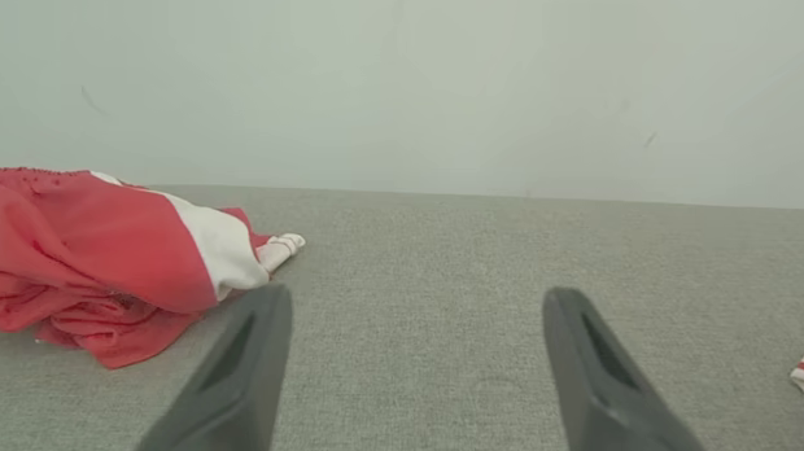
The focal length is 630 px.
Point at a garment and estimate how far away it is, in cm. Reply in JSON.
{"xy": [78, 255], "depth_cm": 29.0}
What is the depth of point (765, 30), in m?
0.603
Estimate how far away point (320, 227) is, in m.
0.433
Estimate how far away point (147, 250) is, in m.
0.296
